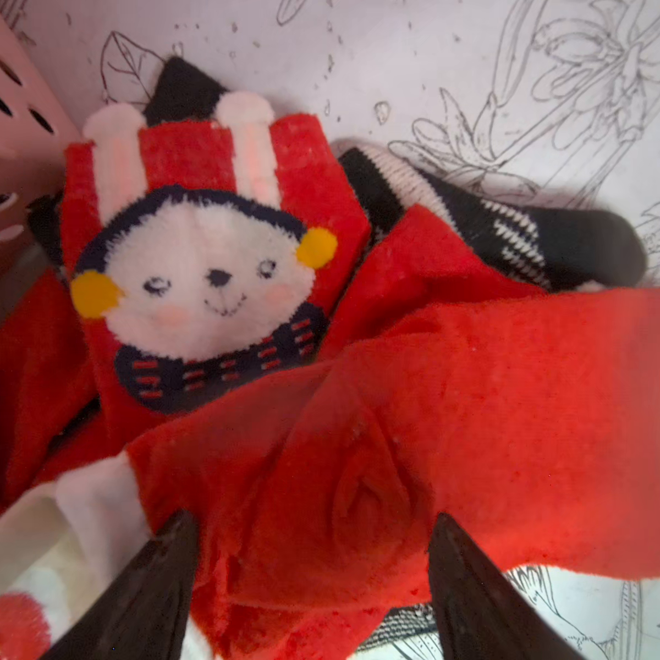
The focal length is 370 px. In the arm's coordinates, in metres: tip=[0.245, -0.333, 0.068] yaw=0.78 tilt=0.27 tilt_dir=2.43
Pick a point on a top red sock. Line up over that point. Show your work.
Top red sock: at (517, 429)
Where the gripper would land: (313, 532)
Offset right in the picture ≈ 0.054 m
Offset up in the picture ≈ 0.023 m
Picture right, in the arm's axes = (cos(yaw), sin(yaw)) = (cos(0.78), sin(0.78)) = (0.711, 0.703)
Picture up, in the arm's axes = (-sin(yaw), cos(yaw)) = (-0.703, 0.711)
Move = offset right · picture right + offset up · picture up = 0.054 · (0.711, 0.703) + 0.023 · (-0.703, 0.711) = (0.022, 0.054) m
Goal = tip + move = (0.245, -0.333) + (0.022, 0.054) = (0.267, -0.279) m
Length of the move = √(0.022² + 0.054²) = 0.058 m
Lined up before the move (within 0.02 m)? 0.058 ≥ 0.02, so no
